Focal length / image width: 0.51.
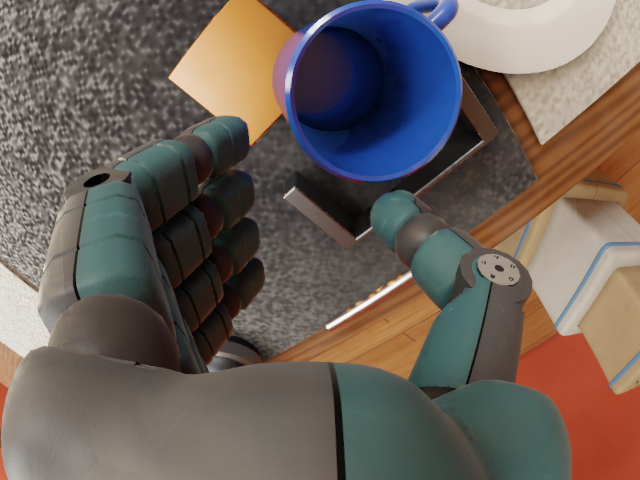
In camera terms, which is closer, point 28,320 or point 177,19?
point 177,19

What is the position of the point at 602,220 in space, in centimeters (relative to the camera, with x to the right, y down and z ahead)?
(63.0, -4.3, 53.9)

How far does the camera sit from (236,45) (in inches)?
7.88

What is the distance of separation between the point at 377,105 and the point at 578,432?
2214mm

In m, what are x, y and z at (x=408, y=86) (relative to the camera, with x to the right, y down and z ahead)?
(0.056, -0.098, 0.188)

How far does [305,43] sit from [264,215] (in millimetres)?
188

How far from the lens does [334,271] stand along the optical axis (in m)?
0.33

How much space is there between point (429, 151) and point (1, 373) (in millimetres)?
1260

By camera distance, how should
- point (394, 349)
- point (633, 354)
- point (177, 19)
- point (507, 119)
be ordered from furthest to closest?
point (394, 349), point (633, 354), point (507, 119), point (177, 19)

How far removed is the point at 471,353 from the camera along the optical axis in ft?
0.27

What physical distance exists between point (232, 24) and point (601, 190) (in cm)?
86.5

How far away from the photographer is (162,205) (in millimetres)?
104

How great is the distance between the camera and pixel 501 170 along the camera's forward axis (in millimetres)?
263

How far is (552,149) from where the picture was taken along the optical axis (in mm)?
255

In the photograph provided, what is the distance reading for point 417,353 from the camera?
5.856 feet

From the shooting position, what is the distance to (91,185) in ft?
0.32

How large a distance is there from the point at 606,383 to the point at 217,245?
230.1cm

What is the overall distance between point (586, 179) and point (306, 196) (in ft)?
2.55

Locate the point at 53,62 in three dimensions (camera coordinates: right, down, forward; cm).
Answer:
(-23.2, -15.4, 18.8)

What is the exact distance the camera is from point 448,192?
0.912ft

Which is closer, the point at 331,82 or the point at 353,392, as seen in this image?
the point at 353,392

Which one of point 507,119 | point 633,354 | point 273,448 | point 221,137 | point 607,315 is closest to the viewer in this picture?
point 273,448

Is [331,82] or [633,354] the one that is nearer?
[331,82]
